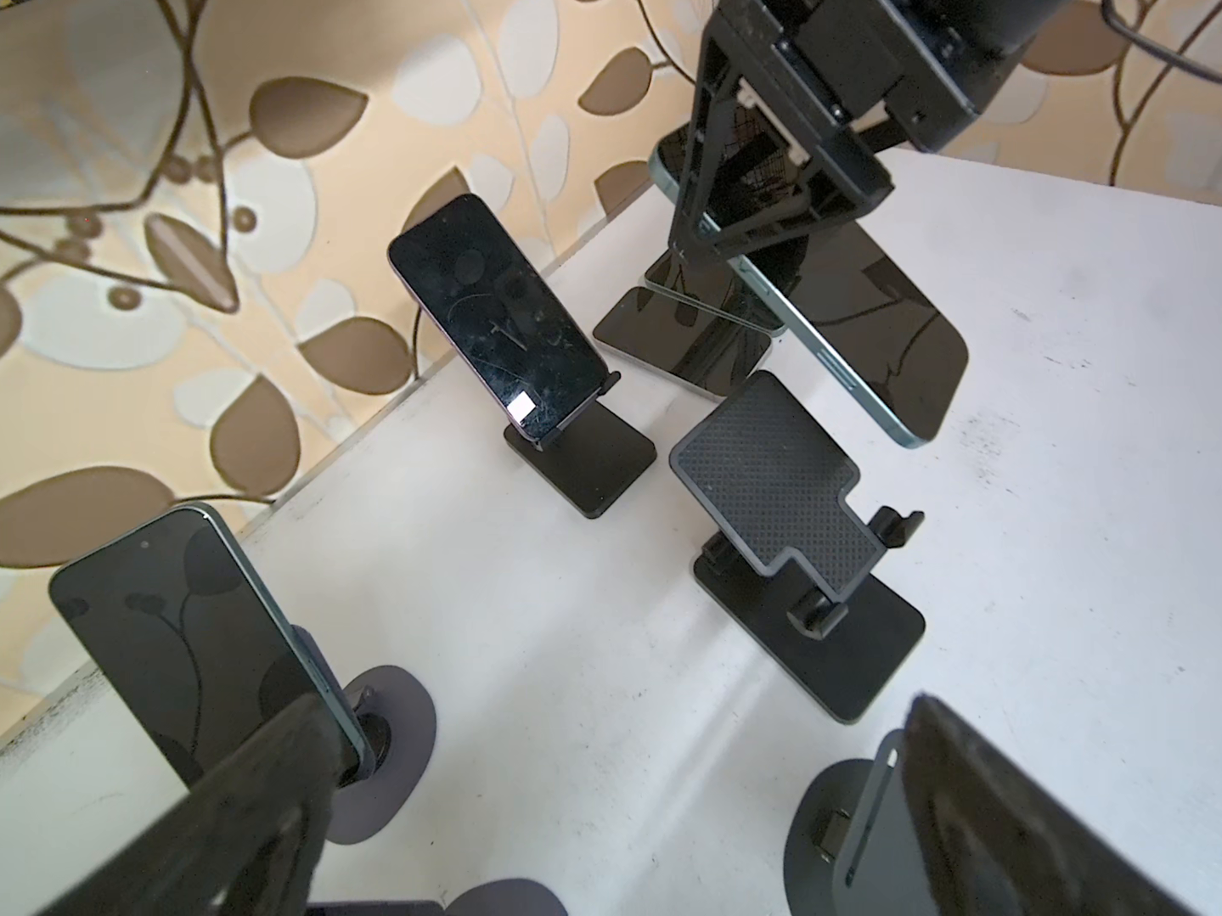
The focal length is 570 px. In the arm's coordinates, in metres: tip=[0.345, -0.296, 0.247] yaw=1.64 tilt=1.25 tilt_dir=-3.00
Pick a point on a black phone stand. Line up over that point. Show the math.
Black phone stand: pixel (597, 458)
Spot straight below the gripper: (736, 902)
Offset right in the picture ≈ -0.064 m
Offset up in the picture ≈ 0.240 m
Picture right, in the arm's axes = (cos(yaw), sin(yaw)) = (cos(1.64), sin(1.64)) = (-0.069, 0.998)
Picture up, in the arm's axes = (-sin(yaw), cos(yaw)) = (-0.998, -0.069)
Move = offset right · picture right + offset up · picture up = -0.064 · (-0.069, 0.998) + 0.240 · (-0.998, -0.069) = (-0.235, -0.080) m
Target = tip + move = (0.345, -0.296) + (-0.235, -0.080) = (0.110, -0.376) m
Distance to move = √((-0.235)² + (-0.080)²) = 0.248 m
Lined up to begin with (within 0.02 m)? 0.248 ≥ 0.02, so no
